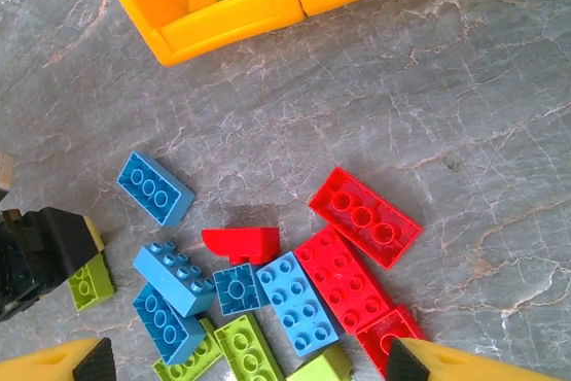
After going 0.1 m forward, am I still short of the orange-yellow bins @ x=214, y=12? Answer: Yep
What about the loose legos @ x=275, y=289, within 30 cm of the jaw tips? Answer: Yep
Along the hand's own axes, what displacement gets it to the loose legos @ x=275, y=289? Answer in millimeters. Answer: right: 18, down: 100, forward: 153
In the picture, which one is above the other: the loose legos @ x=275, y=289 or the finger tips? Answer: The loose legos @ x=275, y=289
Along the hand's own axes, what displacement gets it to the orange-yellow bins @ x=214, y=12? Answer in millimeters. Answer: left: 24, up: 71, forward: 239
